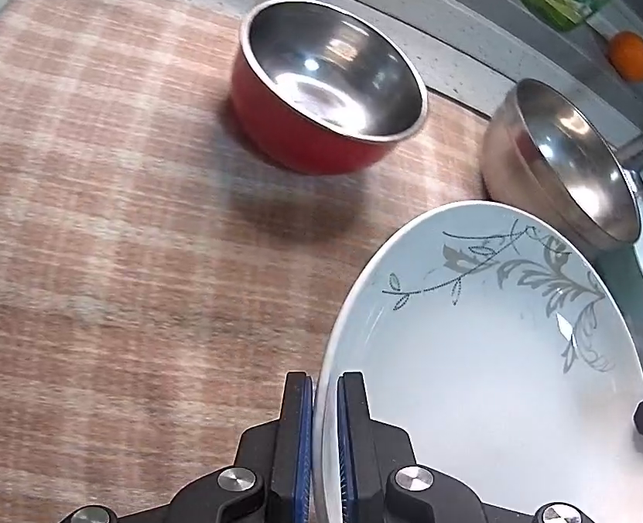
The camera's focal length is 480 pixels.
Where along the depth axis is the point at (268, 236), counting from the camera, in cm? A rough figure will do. about 24 centimetres
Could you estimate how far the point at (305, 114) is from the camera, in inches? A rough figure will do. about 8 inches
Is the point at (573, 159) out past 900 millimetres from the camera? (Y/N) N
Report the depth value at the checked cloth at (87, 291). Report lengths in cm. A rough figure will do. about 19 centimetres
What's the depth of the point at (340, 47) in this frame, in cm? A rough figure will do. about 27 centimetres
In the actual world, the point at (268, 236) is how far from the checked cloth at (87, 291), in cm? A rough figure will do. about 9 centimetres
